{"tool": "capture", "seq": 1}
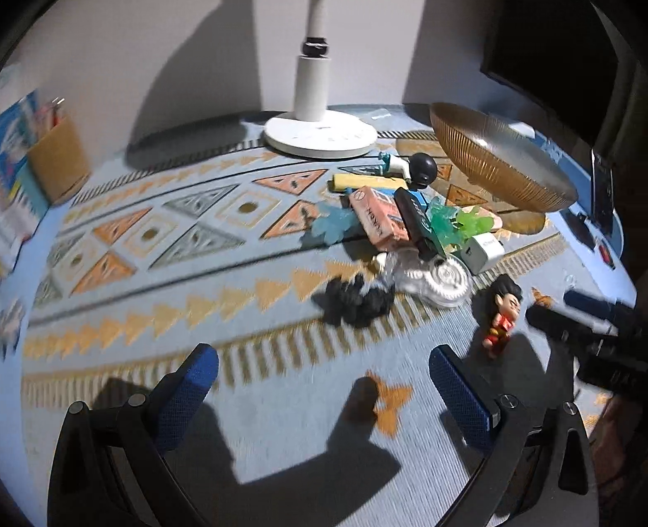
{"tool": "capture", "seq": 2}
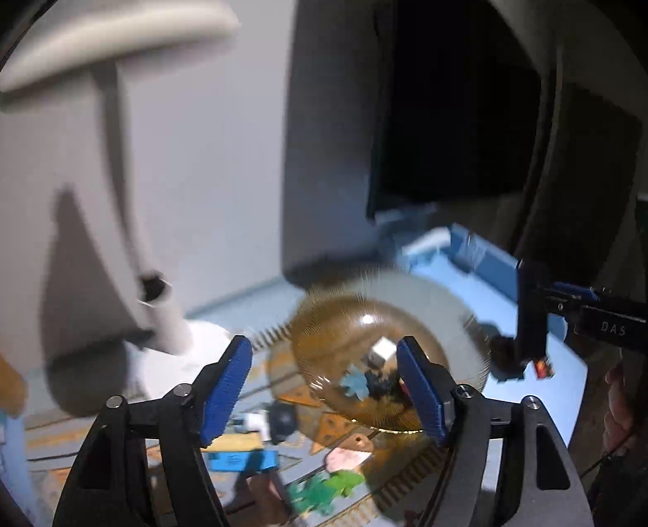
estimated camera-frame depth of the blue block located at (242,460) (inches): 8
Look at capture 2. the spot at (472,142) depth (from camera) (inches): 16
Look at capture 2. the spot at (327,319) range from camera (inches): 15
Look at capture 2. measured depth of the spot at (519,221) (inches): 56
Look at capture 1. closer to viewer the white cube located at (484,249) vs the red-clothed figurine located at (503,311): red-clothed figurine
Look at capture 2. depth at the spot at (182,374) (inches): 11
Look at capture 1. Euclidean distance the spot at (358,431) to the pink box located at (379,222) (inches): 6
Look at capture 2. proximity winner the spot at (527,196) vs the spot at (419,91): spot at (419,91)
